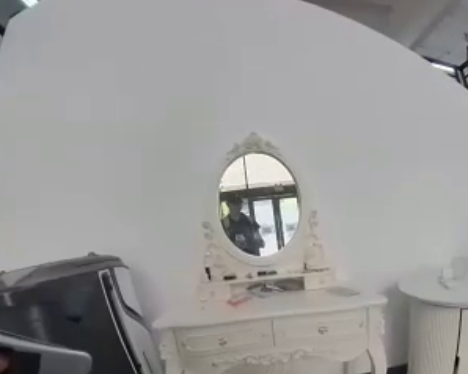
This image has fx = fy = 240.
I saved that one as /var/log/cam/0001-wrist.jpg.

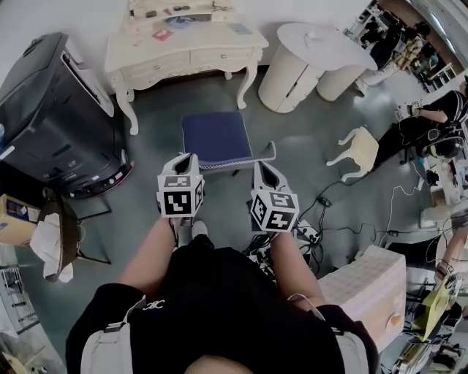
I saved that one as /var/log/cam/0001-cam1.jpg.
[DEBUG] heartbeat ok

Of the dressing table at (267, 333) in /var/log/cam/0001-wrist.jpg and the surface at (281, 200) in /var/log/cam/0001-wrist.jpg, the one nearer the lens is the dressing table at (267, 333) in /var/log/cam/0001-wrist.jpg.
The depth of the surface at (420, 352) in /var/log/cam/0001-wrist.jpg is 707 mm.
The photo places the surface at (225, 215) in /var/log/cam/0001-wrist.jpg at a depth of 1303 mm.
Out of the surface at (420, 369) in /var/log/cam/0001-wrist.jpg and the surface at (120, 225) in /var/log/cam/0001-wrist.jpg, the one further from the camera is the surface at (120, 225) in /var/log/cam/0001-wrist.jpg.
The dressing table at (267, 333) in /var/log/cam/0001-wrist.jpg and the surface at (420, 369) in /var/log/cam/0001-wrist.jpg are 805 mm apart.
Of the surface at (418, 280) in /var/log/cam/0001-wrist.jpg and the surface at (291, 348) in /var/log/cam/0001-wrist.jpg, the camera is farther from the surface at (418, 280) in /var/log/cam/0001-wrist.jpg.
